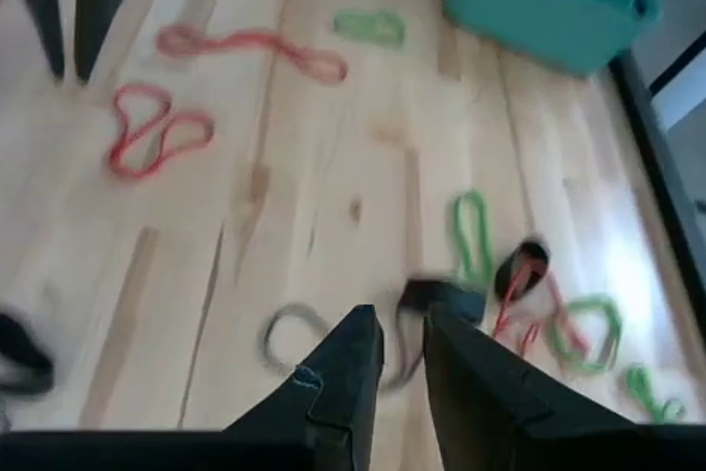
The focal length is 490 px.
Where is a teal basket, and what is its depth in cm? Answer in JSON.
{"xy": [571, 23], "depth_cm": 44.5}
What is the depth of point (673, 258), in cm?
40.0
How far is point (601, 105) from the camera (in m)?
0.482
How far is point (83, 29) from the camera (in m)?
0.260
